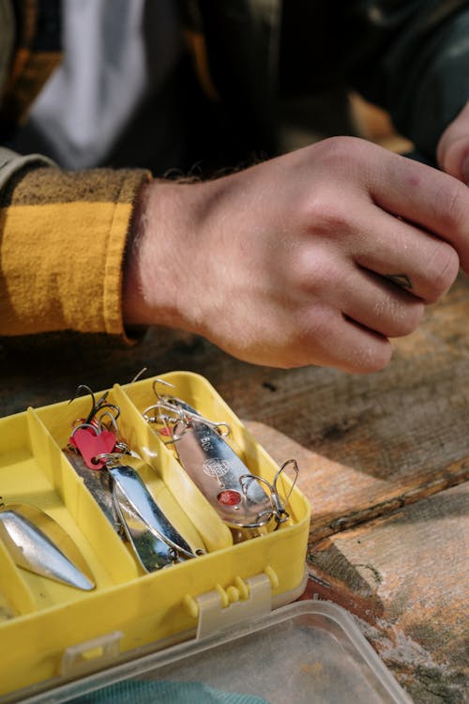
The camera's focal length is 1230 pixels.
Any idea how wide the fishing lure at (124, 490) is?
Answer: Measured across, the fishing lure at (124, 490) comes to 0.019 metres.
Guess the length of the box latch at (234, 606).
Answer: The longest side of the box latch at (234, 606) is approximately 0.030 metres.
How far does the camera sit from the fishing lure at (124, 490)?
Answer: The range from the camera to the fishing lure at (124, 490) is 0.482 metres.
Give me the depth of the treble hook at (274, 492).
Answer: The depth of the treble hook at (274, 492) is 0.484 metres.
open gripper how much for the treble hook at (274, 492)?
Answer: The width across the treble hook at (274, 492) works out to 0.019 metres.
